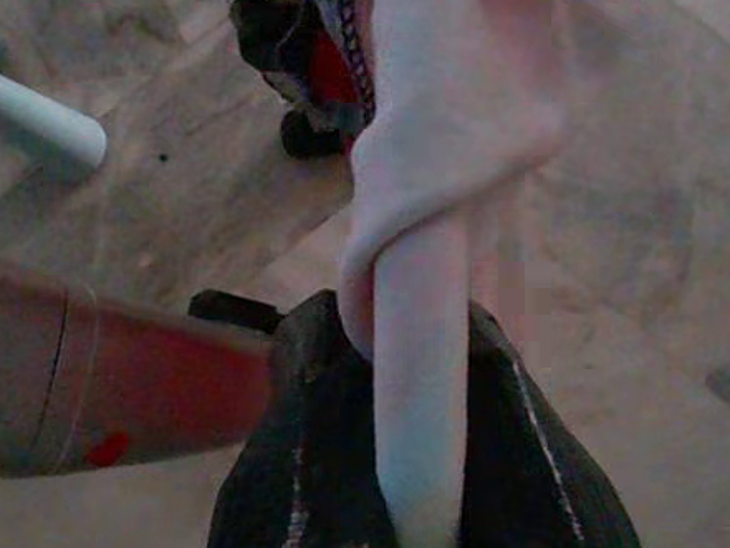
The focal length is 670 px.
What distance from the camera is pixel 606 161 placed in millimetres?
701

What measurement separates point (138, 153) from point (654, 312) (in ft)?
1.969

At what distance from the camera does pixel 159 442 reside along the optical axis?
0.268 meters

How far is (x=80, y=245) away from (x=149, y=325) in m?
0.589

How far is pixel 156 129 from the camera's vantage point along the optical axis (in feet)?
2.625

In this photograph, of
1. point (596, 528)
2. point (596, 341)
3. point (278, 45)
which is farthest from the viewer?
point (596, 341)

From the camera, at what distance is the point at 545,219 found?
69.8 cm

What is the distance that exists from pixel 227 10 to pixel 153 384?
0.674 m

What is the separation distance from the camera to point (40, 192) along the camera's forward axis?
82.1 centimetres

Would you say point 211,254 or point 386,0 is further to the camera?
point 211,254

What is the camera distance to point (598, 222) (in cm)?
68.9

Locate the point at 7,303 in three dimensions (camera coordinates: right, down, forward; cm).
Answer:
(-11.6, 1.0, 21.1)

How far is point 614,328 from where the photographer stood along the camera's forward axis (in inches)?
26.20

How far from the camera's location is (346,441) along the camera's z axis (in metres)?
0.062

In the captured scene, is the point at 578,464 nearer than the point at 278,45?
Yes

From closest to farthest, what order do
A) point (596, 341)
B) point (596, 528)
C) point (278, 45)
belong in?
point (596, 528) → point (278, 45) → point (596, 341)

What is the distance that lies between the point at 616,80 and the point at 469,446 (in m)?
0.737

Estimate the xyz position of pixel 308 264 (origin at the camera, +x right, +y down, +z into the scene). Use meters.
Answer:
(-0.061, -0.010, 0.716)

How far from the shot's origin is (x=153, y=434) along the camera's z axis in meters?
0.262

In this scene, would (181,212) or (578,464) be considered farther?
(181,212)

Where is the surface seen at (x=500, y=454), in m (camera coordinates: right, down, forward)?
(0.012, 0.016, 0.061)

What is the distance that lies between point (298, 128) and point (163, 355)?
0.503 metres

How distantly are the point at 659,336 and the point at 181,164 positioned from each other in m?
0.550
